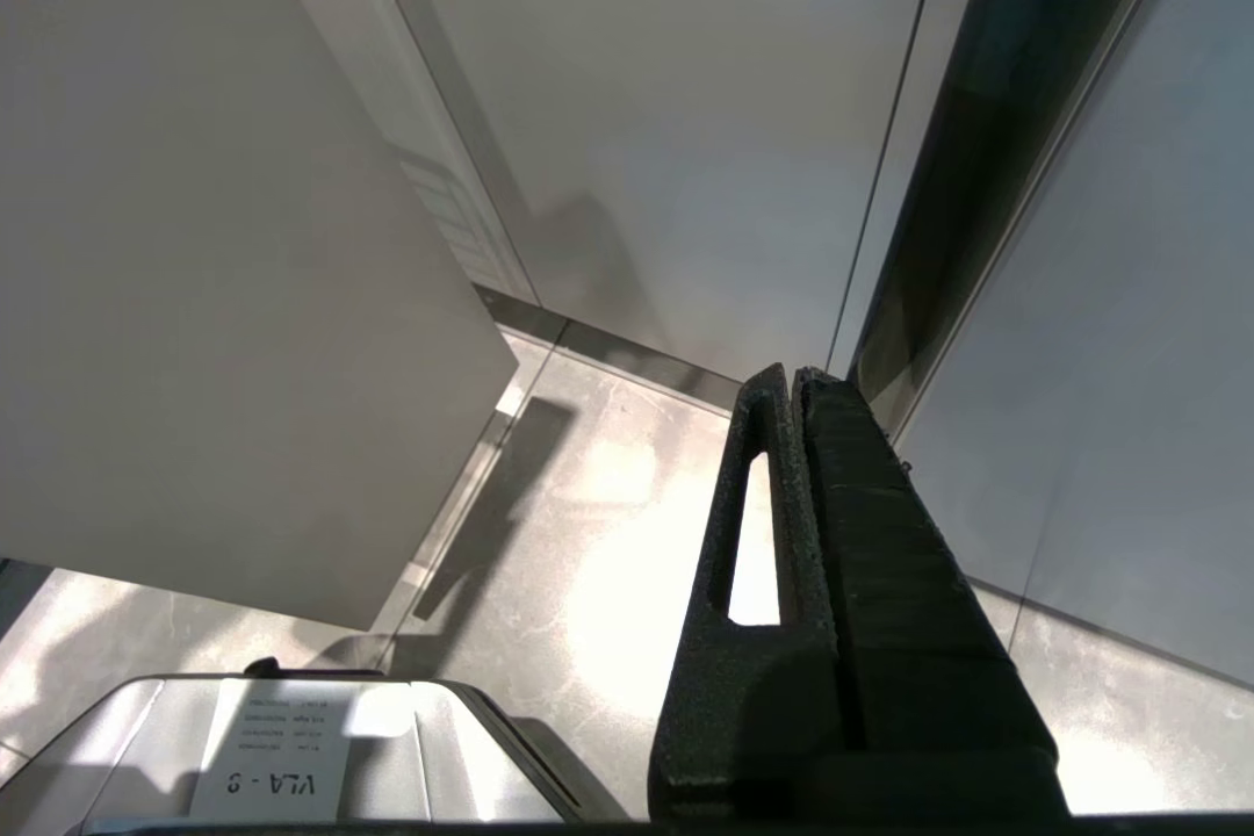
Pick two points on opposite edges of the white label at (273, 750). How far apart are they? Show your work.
Actual size ≈ 10.2 cm
Opposite edges: (208, 740), (345, 762)
Apparent size = √((345 − 208)² + (762 − 740)²) = 139 px
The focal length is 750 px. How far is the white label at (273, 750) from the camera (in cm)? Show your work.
Depth = focal length × actual size ÷ apparent size = 750 × 10.2 ÷ 139 = 55.0 cm
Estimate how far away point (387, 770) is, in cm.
52.3
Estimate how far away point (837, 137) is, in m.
0.42
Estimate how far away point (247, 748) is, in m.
0.53
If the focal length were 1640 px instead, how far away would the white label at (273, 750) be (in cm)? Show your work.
Depth = focal length × actual size ÷ apparent size = 1640 × 10.2 ÷ 139 = 120.3 cm
